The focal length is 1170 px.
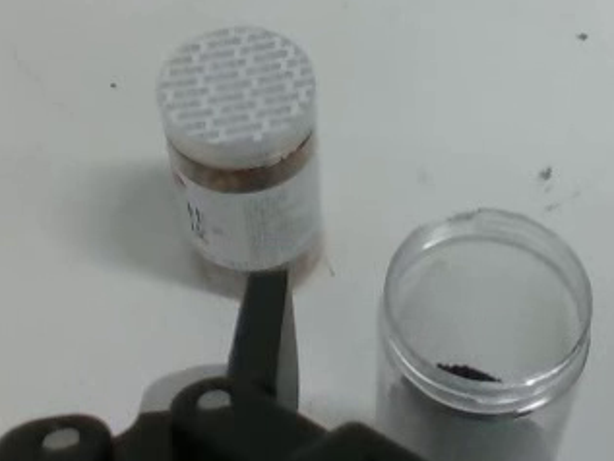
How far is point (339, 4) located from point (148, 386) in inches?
9.85

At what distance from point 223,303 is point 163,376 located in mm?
44

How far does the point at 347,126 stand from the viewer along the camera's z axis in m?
0.602

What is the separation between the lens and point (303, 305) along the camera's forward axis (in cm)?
54.2

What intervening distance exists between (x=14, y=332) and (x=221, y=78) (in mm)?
162

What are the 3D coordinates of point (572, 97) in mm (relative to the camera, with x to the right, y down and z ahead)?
(139, -70, 607)

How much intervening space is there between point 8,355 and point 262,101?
173 mm

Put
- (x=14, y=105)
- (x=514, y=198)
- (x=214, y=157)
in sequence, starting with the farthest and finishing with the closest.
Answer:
(x=14, y=105) > (x=514, y=198) > (x=214, y=157)

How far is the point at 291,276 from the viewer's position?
536 mm

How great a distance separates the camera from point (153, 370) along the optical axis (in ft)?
1.730

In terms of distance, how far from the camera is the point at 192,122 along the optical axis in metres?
0.456

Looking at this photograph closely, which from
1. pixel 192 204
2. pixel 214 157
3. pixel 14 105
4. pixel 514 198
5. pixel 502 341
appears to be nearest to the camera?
pixel 502 341

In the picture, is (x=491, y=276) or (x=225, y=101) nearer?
(x=491, y=276)

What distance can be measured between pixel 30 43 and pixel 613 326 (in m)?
0.343

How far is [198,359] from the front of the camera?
1.737ft

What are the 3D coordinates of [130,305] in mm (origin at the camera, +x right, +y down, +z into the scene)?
(-81, 34, 547)

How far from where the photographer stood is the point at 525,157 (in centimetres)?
58.6

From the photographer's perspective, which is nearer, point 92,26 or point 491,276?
point 491,276

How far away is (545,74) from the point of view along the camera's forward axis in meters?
0.617

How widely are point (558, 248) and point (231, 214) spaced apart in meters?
0.174

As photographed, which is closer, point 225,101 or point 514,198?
point 225,101

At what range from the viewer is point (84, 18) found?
2.145 feet

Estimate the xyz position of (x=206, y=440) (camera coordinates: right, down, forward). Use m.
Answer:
(-0.011, 0.023, 0.132)
